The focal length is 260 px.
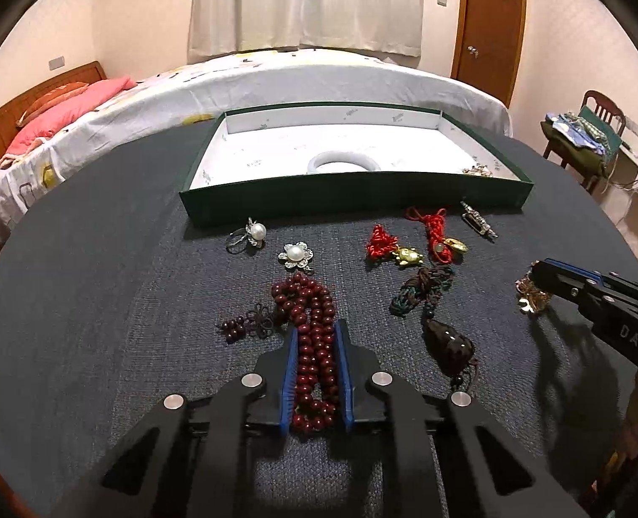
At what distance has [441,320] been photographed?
0.442 feet

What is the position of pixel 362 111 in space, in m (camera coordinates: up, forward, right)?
(0.212, 0.324, 0.062)

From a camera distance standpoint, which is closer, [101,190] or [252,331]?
[252,331]

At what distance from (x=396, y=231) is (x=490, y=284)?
0.080 m

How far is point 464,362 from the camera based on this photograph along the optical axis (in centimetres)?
10.9

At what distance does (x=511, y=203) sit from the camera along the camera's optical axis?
0.211 meters

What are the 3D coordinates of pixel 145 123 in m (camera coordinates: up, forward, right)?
(0.325, 0.445, -0.408)

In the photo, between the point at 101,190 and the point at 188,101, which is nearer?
the point at 101,190

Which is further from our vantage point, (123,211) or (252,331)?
(123,211)

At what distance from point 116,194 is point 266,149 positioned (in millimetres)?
197

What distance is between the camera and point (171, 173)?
26.2cm

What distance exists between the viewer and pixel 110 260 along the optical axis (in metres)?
0.164

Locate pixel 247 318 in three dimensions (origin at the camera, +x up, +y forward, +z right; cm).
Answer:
(-3.2, 13.6, -3.9)

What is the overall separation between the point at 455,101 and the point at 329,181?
588 mm

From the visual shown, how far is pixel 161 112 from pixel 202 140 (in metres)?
0.257

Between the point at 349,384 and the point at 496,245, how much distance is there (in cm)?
18.0

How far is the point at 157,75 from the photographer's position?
1.235 m

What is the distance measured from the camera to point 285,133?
1.013 feet

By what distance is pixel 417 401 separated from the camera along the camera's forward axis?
0.064 metres

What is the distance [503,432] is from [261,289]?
0.451 ft

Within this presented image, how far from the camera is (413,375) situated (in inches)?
4.48

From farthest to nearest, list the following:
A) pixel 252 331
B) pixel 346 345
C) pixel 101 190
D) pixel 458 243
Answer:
pixel 101 190, pixel 458 243, pixel 252 331, pixel 346 345

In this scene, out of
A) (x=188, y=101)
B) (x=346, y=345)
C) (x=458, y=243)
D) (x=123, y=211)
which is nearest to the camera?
(x=346, y=345)
